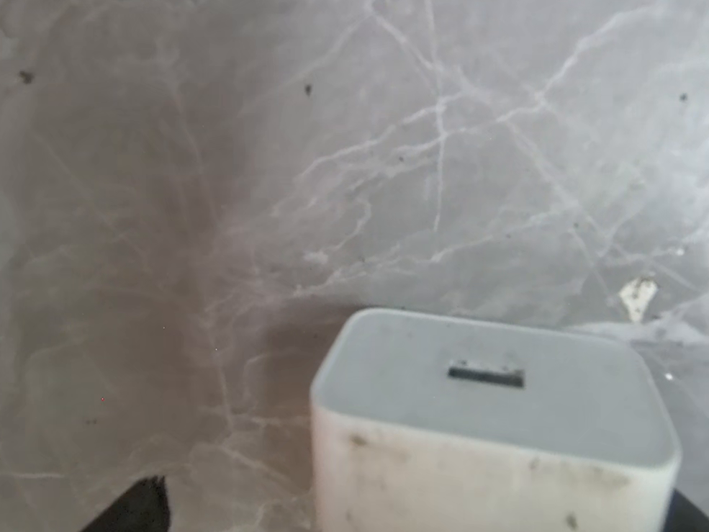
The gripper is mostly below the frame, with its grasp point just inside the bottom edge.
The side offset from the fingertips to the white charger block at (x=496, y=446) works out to 0.013 metres to the right.
